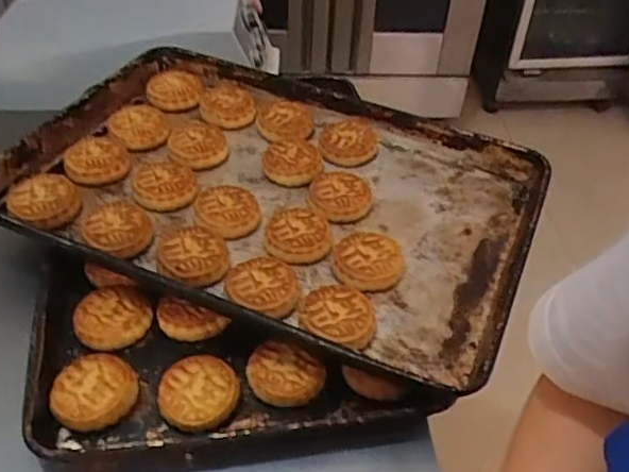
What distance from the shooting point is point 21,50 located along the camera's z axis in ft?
3.653

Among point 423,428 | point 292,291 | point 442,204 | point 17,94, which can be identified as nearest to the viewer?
point 423,428

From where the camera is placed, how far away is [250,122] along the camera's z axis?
91.1cm

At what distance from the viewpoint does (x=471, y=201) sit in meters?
0.798

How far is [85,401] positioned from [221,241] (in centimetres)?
21.3

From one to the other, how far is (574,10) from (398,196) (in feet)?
6.018

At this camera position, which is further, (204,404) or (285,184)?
(285,184)

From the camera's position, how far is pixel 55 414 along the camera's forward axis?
23.92 inches

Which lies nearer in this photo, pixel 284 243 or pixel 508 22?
pixel 284 243

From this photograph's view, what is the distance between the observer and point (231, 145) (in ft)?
2.906

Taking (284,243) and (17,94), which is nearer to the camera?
(284,243)

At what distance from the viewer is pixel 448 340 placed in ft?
2.105

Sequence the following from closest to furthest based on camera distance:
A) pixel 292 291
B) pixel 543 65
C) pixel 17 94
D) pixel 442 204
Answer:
pixel 292 291 < pixel 442 204 < pixel 17 94 < pixel 543 65

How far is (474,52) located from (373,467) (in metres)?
1.810

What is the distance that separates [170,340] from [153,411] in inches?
3.17

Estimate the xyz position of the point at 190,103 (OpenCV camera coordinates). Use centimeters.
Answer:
(-17.9, -19.2, 93.6)

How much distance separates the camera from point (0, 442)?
641 millimetres

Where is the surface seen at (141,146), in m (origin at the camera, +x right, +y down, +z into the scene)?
(-0.230, -0.120, 0.864)

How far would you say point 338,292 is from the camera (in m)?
0.648

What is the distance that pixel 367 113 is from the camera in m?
0.869

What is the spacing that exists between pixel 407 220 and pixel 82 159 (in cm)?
41.1

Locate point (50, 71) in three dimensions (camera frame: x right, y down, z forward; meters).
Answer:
(-0.460, -0.286, 1.132)

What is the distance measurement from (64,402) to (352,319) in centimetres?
28.1
